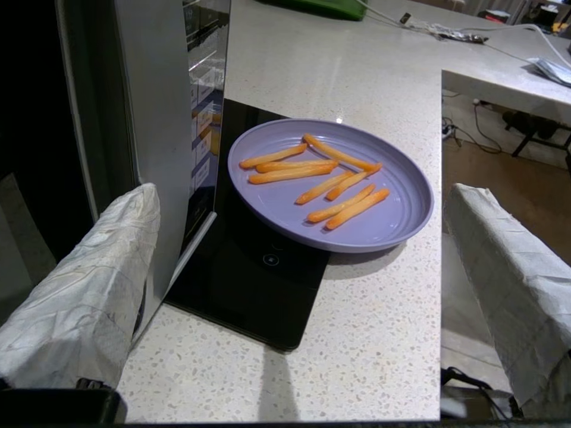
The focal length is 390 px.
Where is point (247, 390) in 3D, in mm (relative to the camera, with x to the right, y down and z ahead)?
(-23, 108, 236)

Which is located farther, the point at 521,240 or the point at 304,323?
the point at 304,323

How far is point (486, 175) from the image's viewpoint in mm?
1829

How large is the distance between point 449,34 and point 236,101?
57.4 cm

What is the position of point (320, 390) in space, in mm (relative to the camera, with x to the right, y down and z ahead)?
(22, 112, 245)

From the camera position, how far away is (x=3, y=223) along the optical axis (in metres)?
0.151

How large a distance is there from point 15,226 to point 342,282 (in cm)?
23.1

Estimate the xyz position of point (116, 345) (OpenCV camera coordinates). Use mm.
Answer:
(-37, 29, 83)

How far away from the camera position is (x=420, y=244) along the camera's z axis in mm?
369

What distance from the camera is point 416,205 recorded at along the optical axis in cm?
38.6

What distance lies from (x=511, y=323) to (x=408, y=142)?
44.6 centimetres

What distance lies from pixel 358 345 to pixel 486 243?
0.637 ft

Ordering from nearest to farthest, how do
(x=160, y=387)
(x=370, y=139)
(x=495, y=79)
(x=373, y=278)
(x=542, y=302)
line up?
(x=542, y=302), (x=160, y=387), (x=373, y=278), (x=370, y=139), (x=495, y=79)

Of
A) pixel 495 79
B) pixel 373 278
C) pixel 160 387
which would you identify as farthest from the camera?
pixel 495 79

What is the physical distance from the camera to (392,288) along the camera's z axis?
0.321m

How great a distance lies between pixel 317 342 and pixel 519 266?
0.200m

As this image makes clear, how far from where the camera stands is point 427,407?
0.819 ft

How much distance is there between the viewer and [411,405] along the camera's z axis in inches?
9.80

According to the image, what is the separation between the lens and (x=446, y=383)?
34.89 inches

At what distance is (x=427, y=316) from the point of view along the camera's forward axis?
1.009 ft

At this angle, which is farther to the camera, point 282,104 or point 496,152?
point 496,152

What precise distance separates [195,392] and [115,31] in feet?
0.648

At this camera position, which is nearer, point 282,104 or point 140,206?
point 140,206
